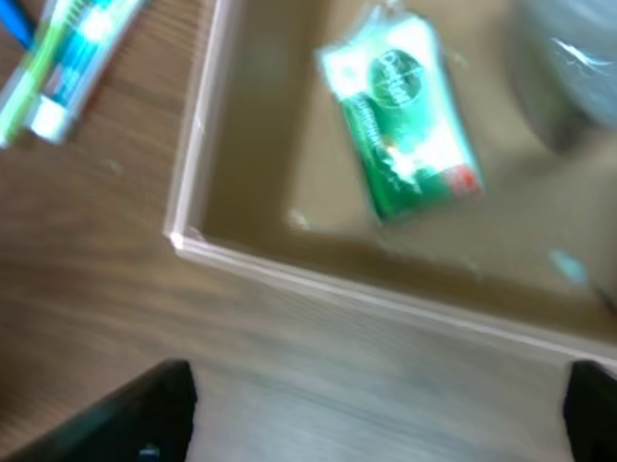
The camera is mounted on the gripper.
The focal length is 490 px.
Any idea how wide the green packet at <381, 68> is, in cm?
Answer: 5.7 cm.
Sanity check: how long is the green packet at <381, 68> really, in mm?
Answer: 112 mm.
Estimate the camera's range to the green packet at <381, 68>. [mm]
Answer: 256 mm.
